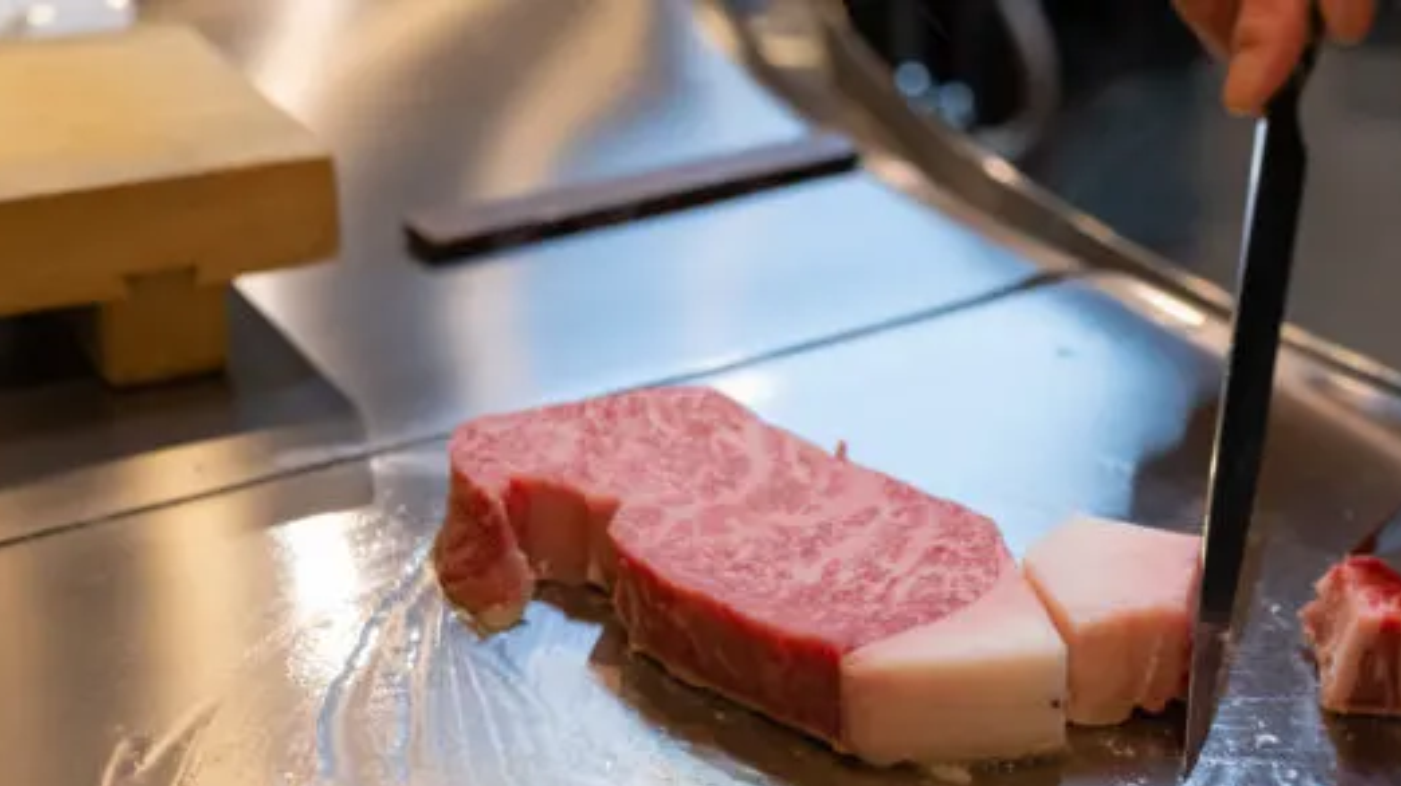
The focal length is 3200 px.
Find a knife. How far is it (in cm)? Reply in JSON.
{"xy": [1243, 401], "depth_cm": 76.5}
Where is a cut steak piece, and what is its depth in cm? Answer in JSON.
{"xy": [758, 570], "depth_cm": 75.8}
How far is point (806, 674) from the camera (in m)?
0.735
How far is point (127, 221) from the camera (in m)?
0.826
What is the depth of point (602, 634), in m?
0.776
